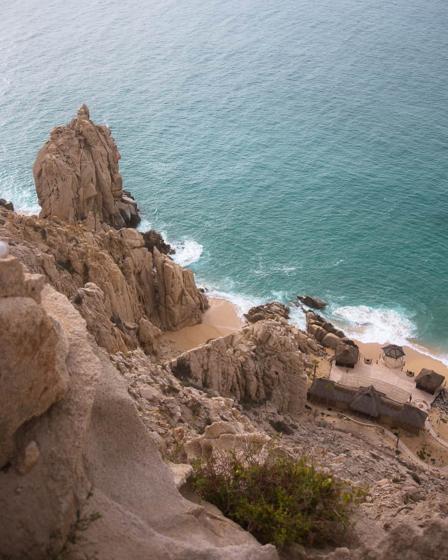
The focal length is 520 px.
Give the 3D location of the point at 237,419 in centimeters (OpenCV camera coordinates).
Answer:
(78, 822, 3067)

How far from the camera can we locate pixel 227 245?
236ft

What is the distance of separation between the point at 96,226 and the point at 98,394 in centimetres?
4726

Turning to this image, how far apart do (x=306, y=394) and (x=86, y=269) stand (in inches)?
843

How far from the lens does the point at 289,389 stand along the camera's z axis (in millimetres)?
43250

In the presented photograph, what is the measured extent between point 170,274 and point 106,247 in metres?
6.80

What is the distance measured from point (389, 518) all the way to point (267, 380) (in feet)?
67.2

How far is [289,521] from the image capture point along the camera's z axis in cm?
1670

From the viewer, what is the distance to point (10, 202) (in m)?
72.7

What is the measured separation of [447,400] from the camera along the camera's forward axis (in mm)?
49656

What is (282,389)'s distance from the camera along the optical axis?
42.7 metres

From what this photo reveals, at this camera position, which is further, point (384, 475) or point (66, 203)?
point (66, 203)

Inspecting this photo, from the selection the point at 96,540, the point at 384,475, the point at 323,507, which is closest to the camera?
the point at 96,540

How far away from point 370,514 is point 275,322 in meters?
26.6

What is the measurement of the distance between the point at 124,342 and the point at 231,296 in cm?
2712

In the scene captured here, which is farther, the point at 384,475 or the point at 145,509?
the point at 384,475

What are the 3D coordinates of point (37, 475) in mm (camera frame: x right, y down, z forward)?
(-4810, 5021, 13430)

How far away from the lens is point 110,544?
1345cm

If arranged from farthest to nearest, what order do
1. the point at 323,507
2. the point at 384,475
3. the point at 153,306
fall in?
1. the point at 153,306
2. the point at 384,475
3. the point at 323,507

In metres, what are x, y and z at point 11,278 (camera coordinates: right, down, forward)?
(-5.52, -0.04, 13.54)

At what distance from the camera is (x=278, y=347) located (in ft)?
139

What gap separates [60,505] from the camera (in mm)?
13086

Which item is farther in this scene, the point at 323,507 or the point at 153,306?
the point at 153,306
